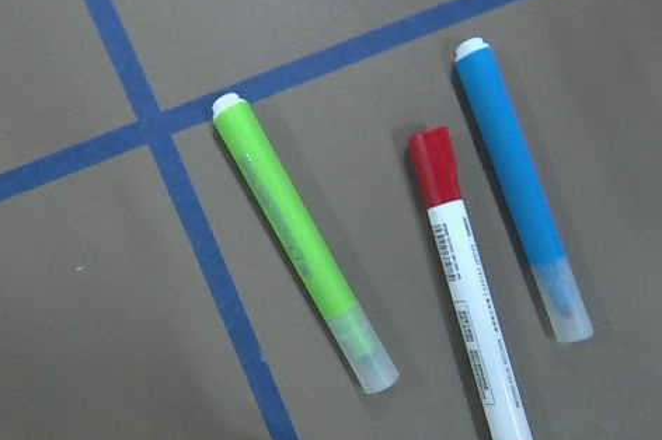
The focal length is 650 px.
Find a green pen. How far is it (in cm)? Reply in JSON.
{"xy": [236, 121], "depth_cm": 25.4}
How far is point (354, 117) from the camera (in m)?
0.27
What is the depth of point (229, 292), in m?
0.27
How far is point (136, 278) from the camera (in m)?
0.26
